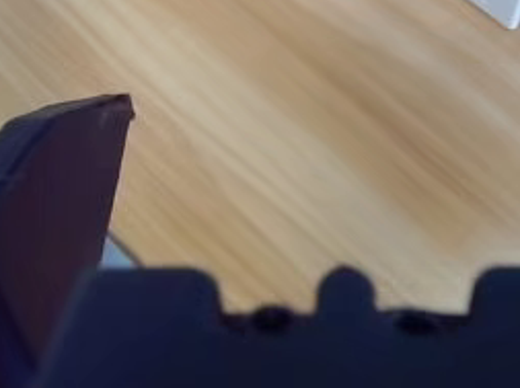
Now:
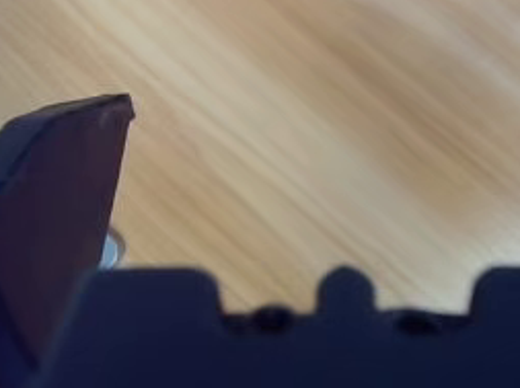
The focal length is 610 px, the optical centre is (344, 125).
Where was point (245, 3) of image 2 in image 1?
[262, 44]
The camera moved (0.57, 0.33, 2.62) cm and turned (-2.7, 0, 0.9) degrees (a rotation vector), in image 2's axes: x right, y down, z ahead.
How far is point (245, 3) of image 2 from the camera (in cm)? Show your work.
In image 1: (262, 44)
Lens distortion: small
Without the rotation = (262, 44) rotated by (2.7, 0, -0.9) degrees = (260, 16)
Disparity in x = 260 - 245 = 15 px
Pixels from centre = 260 - 344 = -84 px
Depth = (focal length × move right - pixels from centre × move ahead) / disparity = (610 × 0.57 - (-84) × 2.62) / 15 = (347.7 - (-220.08)) / 15 = 567.78 / 15 = 37.9 cm
